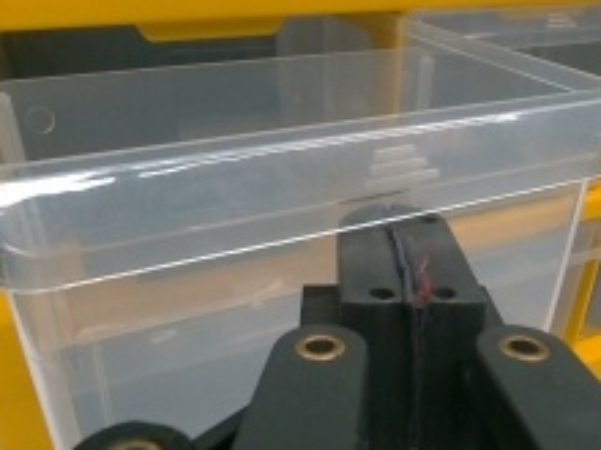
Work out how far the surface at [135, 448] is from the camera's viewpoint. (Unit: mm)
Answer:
approximately 61 millimetres
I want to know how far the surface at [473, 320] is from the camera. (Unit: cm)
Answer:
approximately 8.3 centimetres
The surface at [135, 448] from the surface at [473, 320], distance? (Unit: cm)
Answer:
approximately 4.8 centimetres
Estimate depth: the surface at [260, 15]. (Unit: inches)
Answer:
approximately 6.5 inches
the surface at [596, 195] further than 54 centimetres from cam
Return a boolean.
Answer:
false
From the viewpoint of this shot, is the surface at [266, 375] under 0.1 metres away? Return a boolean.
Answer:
true
